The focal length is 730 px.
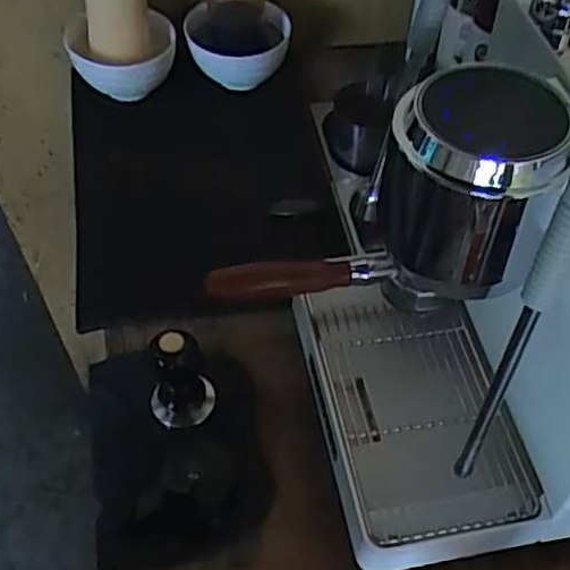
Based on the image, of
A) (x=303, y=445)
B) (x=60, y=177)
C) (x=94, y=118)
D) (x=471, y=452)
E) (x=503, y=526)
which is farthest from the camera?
(x=60, y=177)

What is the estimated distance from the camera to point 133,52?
93.0 cm

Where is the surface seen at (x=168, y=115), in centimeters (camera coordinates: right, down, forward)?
(-15.1, -21.8, 99.2)

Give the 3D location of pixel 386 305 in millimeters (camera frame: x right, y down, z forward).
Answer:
(97, 20, 684)

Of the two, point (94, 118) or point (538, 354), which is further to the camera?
point (94, 118)

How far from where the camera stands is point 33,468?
1402 mm

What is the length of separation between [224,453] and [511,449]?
0.24 metres

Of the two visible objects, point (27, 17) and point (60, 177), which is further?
point (60, 177)

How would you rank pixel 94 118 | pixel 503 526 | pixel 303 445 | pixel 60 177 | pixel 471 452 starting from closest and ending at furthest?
pixel 471 452 < pixel 503 526 < pixel 303 445 < pixel 94 118 < pixel 60 177

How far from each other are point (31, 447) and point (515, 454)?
113.6cm

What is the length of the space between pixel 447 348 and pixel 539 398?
0.12 m

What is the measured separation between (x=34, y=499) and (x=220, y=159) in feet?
2.59

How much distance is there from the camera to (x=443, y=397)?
2.071 feet

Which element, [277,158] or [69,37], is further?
[277,158]

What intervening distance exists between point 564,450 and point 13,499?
3.871 ft

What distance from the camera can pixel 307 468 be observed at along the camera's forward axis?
637mm

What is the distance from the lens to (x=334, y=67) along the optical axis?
0.95 m

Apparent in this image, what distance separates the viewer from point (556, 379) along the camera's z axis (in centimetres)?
49.8

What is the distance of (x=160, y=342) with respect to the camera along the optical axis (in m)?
0.58

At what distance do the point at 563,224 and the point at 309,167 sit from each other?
2.287 feet

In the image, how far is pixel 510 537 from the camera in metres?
0.53

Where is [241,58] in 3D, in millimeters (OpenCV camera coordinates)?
(-49, -264, 899)

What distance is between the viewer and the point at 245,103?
98.2 cm
